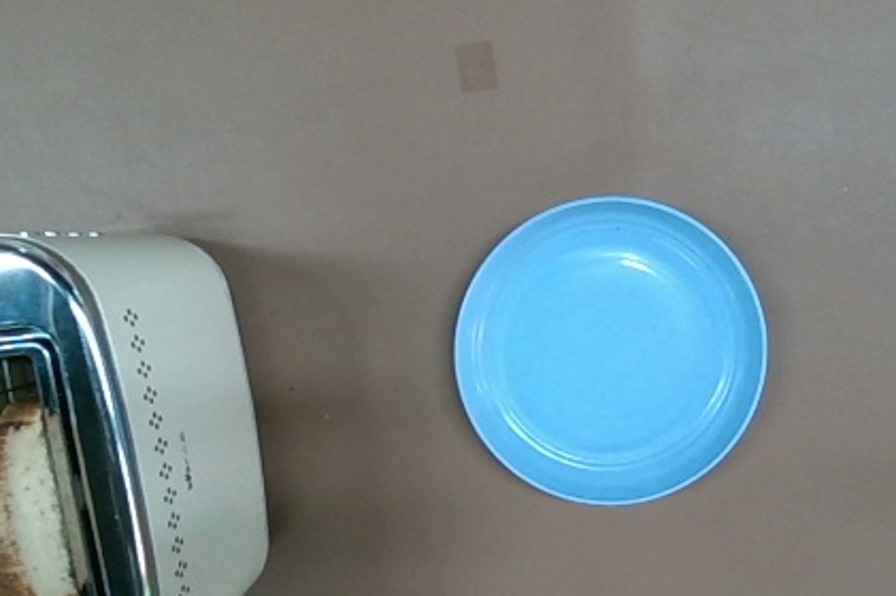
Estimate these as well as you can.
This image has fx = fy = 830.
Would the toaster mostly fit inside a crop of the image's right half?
no
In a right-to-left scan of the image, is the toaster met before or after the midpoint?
after
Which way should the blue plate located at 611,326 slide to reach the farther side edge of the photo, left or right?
left
